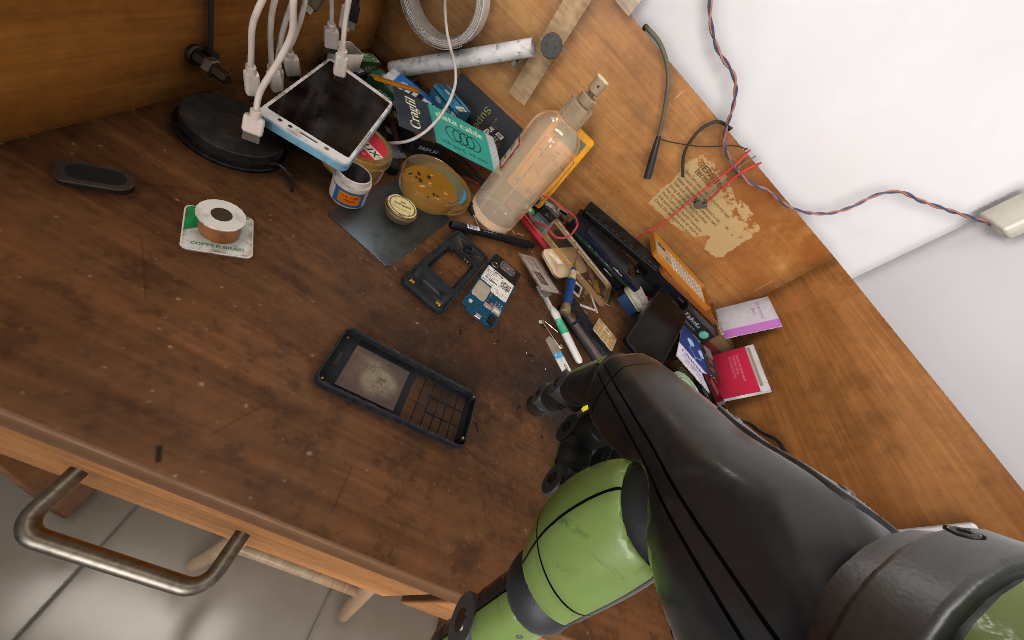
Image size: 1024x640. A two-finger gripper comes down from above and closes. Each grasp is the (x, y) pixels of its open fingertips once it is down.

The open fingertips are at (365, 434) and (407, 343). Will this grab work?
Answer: Yes

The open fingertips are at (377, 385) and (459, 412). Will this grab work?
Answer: No

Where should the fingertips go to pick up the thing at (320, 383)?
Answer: [[384, 434], [418, 355]]

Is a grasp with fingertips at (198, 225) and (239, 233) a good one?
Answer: No

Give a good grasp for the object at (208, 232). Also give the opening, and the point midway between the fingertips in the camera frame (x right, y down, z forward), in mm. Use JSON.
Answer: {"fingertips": [[173, 219], [260, 237]], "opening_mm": 49, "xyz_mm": [-209, -65, 257]}

